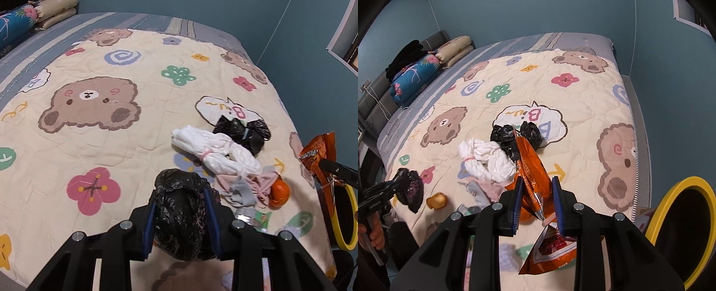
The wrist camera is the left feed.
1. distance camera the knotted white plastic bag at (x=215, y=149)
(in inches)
About 10.9 in.
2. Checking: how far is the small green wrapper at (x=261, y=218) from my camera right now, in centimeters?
About 19.6 cm.
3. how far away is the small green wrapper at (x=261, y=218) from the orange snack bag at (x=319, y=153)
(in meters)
About 0.146 m.
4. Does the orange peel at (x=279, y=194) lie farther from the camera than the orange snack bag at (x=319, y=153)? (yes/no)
Yes.
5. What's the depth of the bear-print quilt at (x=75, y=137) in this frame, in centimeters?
About 25.2 cm.
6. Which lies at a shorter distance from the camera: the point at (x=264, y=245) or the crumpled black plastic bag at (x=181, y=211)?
The point at (x=264, y=245).
